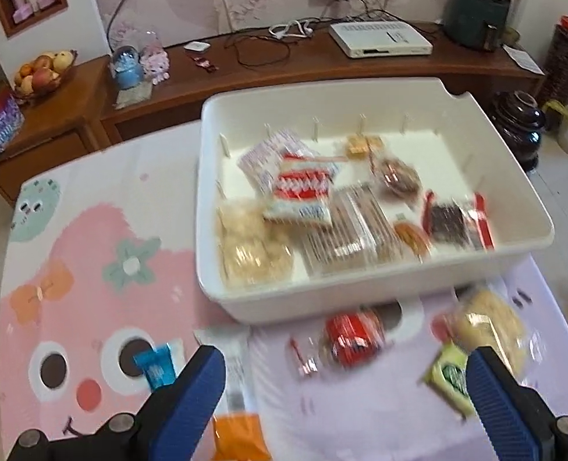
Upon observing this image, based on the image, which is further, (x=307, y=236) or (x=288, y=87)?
(x=288, y=87)

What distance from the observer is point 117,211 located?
0.416 m

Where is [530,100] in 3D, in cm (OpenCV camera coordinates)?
(88.6, -51.2, 103.5)

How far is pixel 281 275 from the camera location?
339mm

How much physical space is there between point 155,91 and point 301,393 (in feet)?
3.597

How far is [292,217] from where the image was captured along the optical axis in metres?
0.329

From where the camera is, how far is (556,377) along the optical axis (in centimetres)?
26.0

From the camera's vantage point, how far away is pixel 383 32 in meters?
1.154

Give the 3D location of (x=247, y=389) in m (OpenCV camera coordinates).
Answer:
(-0.034, 0.131, 0.278)

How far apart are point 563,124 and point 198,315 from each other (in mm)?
1838

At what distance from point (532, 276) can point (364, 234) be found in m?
0.207

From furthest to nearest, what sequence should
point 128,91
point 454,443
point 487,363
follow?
point 128,91 → point 454,443 → point 487,363

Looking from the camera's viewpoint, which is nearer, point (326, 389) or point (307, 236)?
point (326, 389)

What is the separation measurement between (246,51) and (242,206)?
1.031 metres

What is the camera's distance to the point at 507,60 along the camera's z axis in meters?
1.162

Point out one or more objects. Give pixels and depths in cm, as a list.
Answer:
- air fryer (477,13): 105.5 cm
- white box (380,39): 112.2 cm
- sideboard (284,66): 110.3 cm
- dark jar (518,128): 106.8 cm

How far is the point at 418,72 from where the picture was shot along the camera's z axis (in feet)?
3.665

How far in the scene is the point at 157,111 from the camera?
1.084 meters
